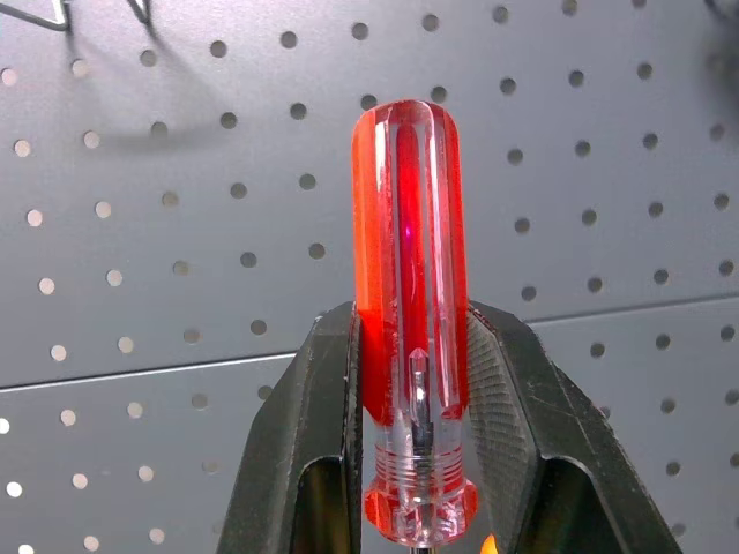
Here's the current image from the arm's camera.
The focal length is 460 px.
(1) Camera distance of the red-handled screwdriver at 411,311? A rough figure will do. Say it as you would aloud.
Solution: Nine centimetres
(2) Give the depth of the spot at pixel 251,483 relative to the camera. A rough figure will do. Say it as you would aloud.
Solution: Six centimetres
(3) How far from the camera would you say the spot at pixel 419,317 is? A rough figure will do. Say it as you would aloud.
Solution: Nine centimetres
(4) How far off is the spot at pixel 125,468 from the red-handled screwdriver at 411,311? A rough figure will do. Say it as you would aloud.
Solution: Sixteen centimetres
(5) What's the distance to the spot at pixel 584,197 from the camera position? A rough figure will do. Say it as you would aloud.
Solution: Eighteen centimetres
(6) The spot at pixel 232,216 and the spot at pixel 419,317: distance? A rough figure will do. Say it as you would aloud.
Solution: Eleven centimetres
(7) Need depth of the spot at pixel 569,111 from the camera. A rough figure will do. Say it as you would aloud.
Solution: Seventeen centimetres
